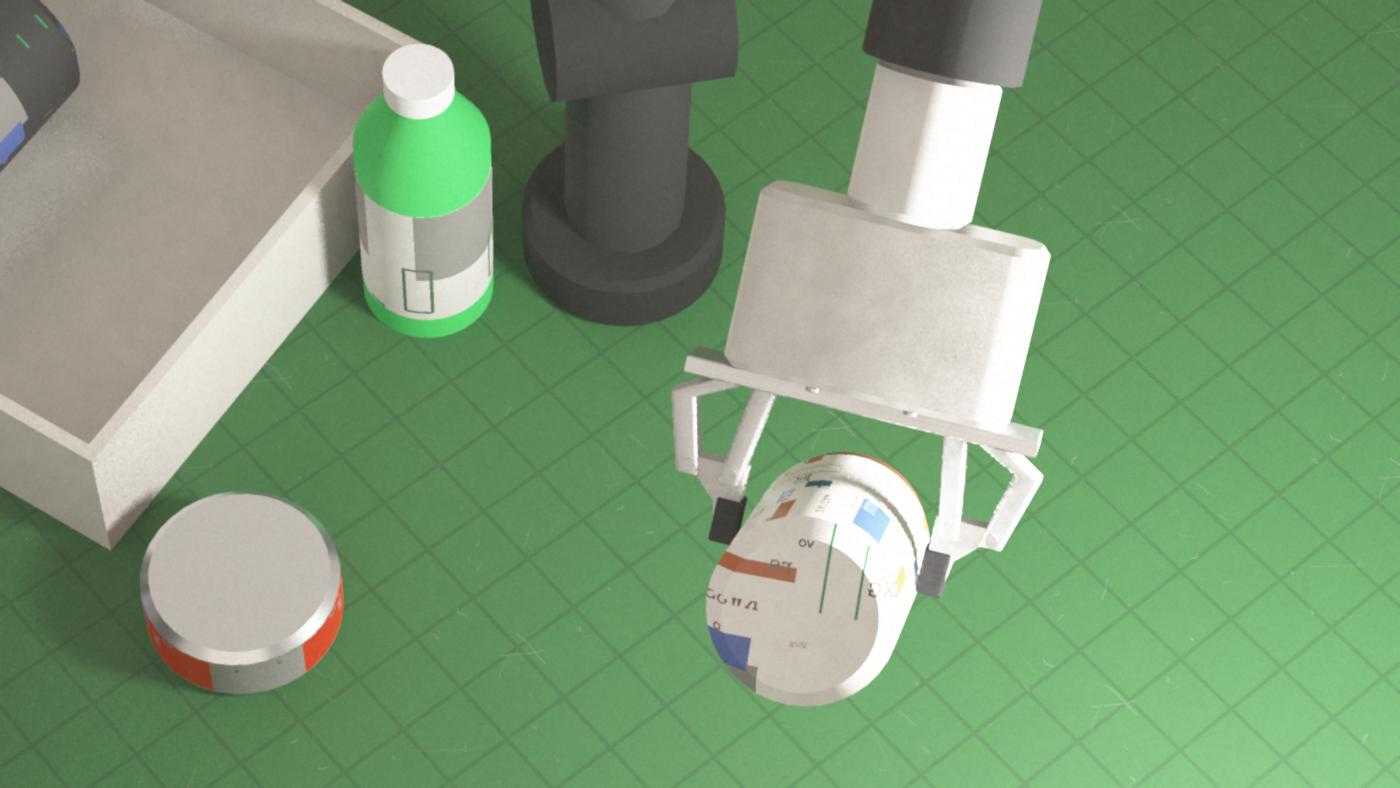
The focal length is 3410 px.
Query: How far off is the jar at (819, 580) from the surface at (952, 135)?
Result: Roughly 0.15 m.
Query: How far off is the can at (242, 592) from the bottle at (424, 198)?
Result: Roughly 0.19 m.
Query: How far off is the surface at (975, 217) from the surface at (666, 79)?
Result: Roughly 0.23 m.
